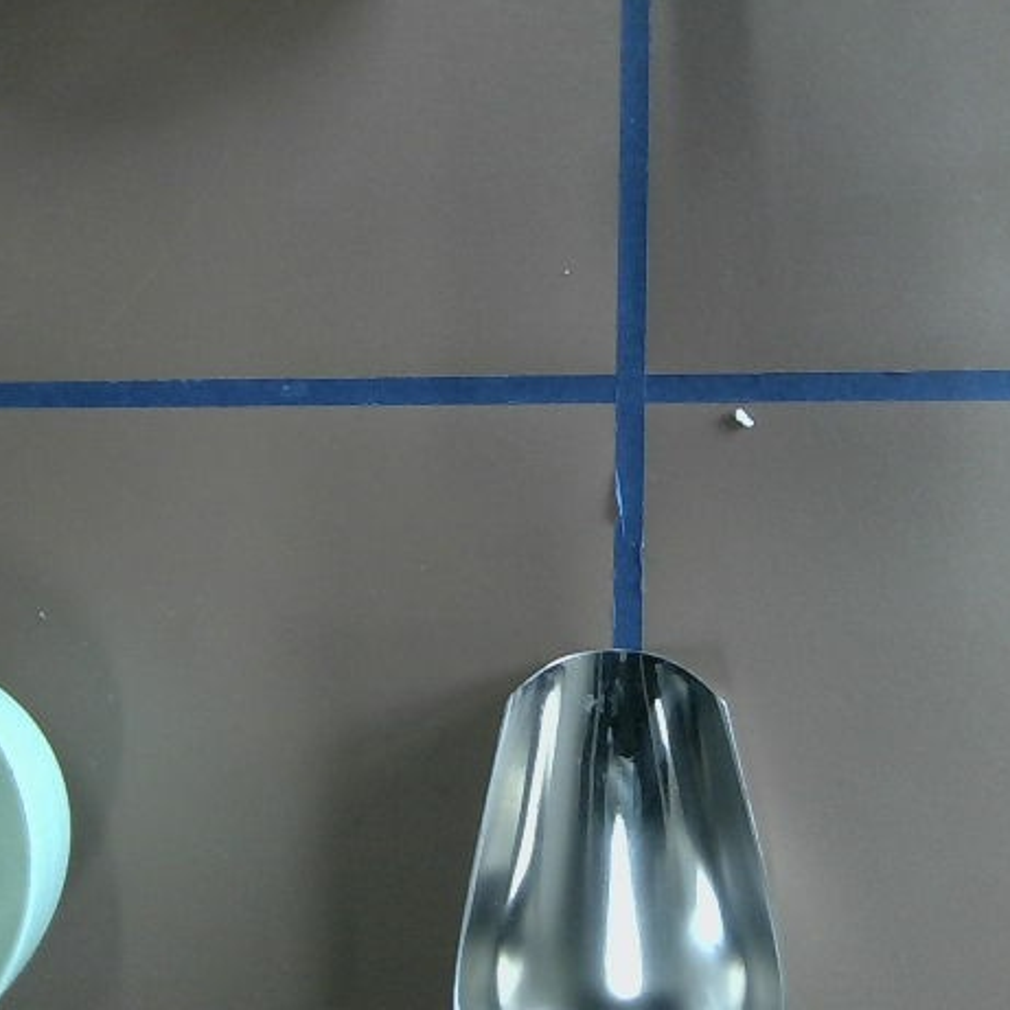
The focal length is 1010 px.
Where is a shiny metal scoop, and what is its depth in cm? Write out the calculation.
Pixel: (618, 888)
Endpoints: (480, 830), (754, 830)
Size in the image = 754 - 480 = 274 px
Actual size ~ 8.7 cm
Depth = focal length * actual size / size in the image = 1010 * 8.7 / 274 = 32.1 cm
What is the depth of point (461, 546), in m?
0.353
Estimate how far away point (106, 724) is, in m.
0.363
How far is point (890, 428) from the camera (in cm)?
33.9
